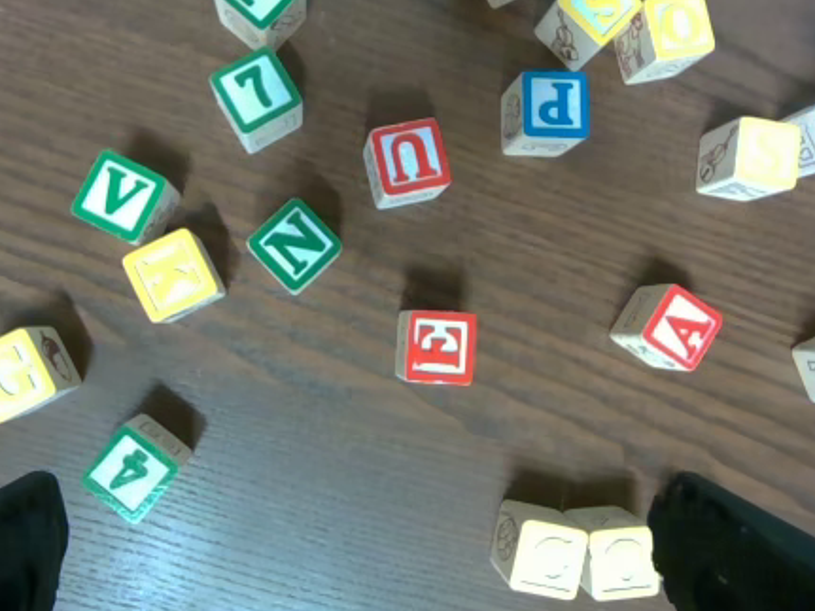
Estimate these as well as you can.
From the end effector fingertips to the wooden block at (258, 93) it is 20.4cm.
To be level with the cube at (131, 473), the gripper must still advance 11.8cm.
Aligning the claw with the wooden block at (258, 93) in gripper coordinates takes 4.1cm left and 3.4cm up.
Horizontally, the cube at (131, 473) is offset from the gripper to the left.
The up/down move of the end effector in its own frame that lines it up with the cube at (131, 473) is 10.2cm down.
